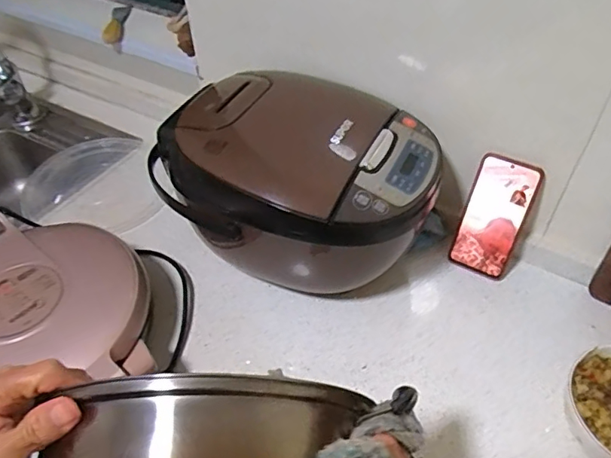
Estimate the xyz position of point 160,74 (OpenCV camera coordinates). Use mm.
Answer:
(-264, -281, 933)

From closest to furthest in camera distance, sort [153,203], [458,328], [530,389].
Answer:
[530,389]
[458,328]
[153,203]

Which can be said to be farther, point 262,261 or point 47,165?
point 47,165

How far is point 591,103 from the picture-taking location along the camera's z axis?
55.5cm

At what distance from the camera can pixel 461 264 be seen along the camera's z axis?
2.372 feet

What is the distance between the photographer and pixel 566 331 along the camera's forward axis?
654 mm

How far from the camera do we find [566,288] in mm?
700

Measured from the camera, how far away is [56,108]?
1034 millimetres

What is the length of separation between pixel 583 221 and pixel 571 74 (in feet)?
0.650

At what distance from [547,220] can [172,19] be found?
29.25 inches

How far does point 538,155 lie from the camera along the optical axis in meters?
0.630

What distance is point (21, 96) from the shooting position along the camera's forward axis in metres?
0.933

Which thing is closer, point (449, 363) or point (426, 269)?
point (449, 363)

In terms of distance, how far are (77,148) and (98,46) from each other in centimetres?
22.5

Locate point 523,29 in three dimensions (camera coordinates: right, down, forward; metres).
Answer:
(0.242, -0.222, 0.567)

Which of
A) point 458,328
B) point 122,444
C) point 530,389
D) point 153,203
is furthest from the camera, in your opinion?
point 153,203

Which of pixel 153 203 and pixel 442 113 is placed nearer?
pixel 442 113

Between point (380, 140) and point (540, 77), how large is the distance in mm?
190

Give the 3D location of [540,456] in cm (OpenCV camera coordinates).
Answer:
(25.1, 24.3, 54.6)

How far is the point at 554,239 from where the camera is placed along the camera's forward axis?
69.1 centimetres

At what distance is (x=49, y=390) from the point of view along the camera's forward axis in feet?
1.092

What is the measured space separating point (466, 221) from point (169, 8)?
70.7 cm

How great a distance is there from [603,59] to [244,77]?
1.368ft
